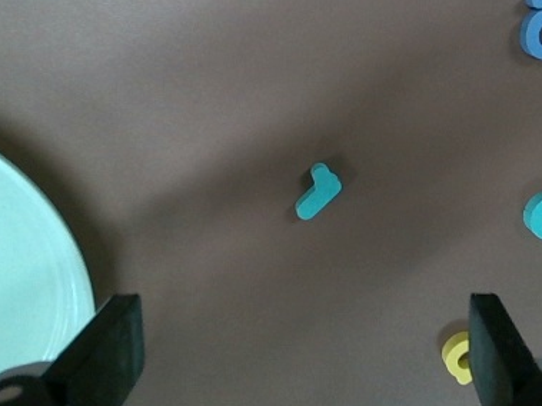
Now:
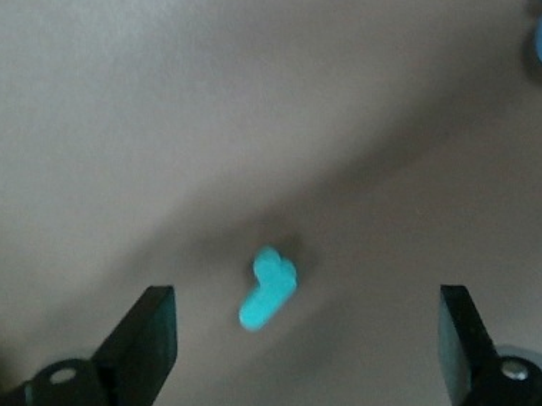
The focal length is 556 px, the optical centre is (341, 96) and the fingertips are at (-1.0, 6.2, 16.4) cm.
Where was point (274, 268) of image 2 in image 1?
[324, 176]
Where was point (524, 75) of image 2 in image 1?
[509, 53]
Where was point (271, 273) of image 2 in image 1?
[321, 179]
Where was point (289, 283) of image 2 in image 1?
[335, 188]
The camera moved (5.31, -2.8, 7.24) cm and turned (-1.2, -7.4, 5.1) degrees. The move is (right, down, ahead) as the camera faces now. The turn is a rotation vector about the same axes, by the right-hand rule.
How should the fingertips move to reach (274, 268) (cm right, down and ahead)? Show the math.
In image 1: (324, 176)
Lens distortion: small
Corrected for the turn = (324, 176) rotated by (1.2, 7.4, -5.1) degrees = (403, 163)
Parallax in x = 403 - 274 = 129 px
Pixels from centre = 403 - 341 = 62 px
Depth = (focal length * move right - pixels from centre * move ahead) / parallax = (556 * 5.31 - 62 * 7.24) / 129 = (2952.36 - 448.88) / 129 = 2503.48 / 129 = 19.4 cm
Right of the camera = (x - centre x) * depth / focal length = (274 - 341) * 19.4 / 556 = -2.3 cm
Down from the camera = (y - centre y) * depth / focal length = (268 - 96) * 19.4 / 556 = 6.0 cm
From the fingertips = (right, down, depth) - fingertips = (-2.3, 6.0, 19.4) - (-1.0, 6.2, 16.4) = (-1.3, -0.2, 3.0) cm
If I closed now, would that point be between the fingertips? no
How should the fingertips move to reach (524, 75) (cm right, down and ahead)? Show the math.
In image 1: (509, 53)
Lens distortion: small
Corrected for the turn = (509, 53) rotated by (1.2, 7.4, -5.1) degrees = (586, 20)
Parallax in x = 586 - 524 = 62 px
Pixels from centre = 586 - 341 = 245 px
Depth = (focal length * move right - pixels from centre * move ahead) / parallax = (556 * 5.31 - 245 * 7.24) / 62 = (2952.36 - 1773.8) / 62 = 1178.56 / 62 = 19.0 cm
Right of the camera = (x - centre x) * depth / focal length = (524 - 341) * 19.0 / 556 = 6.3 cm
Down from the camera = (y - centre y) * depth / focal length = (75 - 96) * 19.0 / 556 = -0.7 cm
From the fingertips = (right, down, depth) - fingertips = (6.3, -0.7, 19.0) - (-1.0, 6.2, 16.4) = (7.3, -6.9, 2.6) cm
If I closed now, would that point be between the fingertips? no
